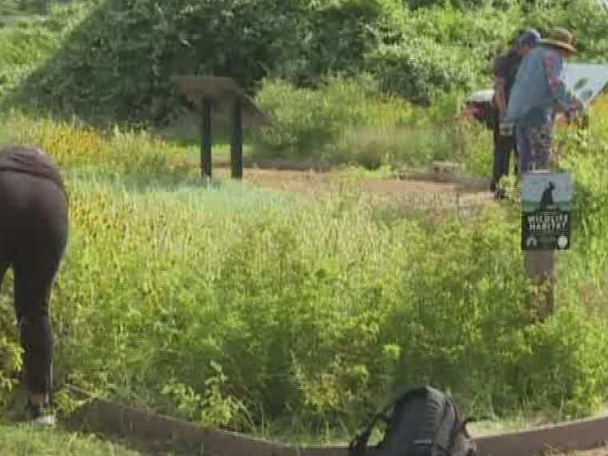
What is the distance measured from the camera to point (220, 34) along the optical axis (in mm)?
25126

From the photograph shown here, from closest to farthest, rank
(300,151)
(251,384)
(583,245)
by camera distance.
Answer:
(251,384)
(583,245)
(300,151)

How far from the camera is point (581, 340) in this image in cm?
593

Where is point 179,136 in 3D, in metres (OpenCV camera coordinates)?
(-2.13, -1.56, 22.32)

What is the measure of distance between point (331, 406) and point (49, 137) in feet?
32.7

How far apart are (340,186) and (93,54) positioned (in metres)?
15.3

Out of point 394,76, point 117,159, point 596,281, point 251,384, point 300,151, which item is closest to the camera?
point 251,384

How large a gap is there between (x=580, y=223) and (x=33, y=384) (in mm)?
4478

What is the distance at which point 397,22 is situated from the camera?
24054mm

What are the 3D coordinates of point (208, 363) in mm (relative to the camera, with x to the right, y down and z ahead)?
(-441, 627, 6021)

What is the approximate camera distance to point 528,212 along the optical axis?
19.5 feet

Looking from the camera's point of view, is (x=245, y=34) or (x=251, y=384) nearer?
(x=251, y=384)

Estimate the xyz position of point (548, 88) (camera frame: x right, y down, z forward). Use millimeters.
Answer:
(1545, -883, 8196)

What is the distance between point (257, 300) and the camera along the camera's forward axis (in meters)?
5.97

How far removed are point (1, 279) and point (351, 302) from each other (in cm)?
162

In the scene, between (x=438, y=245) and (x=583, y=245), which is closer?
(x=438, y=245)

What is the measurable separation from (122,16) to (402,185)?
1185cm

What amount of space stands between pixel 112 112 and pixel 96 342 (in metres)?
19.1

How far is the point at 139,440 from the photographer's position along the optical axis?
5.85 metres

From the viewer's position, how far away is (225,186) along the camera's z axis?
1298 centimetres

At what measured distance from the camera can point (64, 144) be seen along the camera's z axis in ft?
48.2

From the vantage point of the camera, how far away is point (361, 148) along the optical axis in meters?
17.9

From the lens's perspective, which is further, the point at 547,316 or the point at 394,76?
the point at 394,76
